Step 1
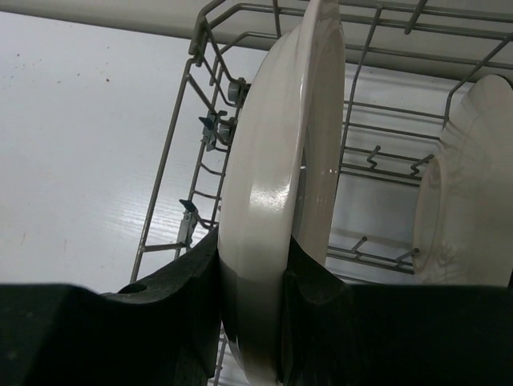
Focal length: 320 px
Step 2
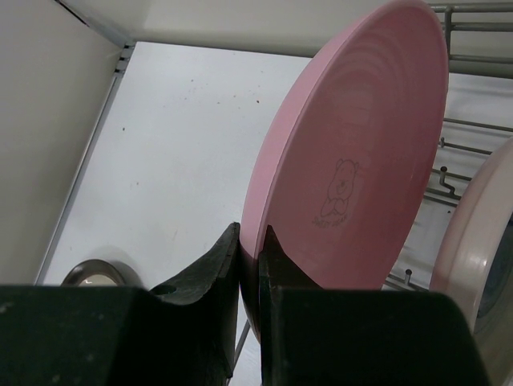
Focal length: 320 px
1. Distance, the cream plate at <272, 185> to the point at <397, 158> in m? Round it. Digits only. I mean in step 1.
0.34
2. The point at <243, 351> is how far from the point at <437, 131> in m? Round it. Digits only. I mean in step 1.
0.38
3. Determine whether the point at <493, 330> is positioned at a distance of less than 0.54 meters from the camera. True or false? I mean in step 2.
true
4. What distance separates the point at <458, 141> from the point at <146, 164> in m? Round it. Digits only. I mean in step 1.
0.36
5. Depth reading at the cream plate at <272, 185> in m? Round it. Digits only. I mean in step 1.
0.09
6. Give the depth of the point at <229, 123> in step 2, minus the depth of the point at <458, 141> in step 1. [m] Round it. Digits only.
0.27
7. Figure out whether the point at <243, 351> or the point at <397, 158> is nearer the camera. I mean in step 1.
point at <243, 351>
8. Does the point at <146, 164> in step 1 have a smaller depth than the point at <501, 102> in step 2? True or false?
false
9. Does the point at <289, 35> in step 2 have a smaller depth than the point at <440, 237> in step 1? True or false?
false
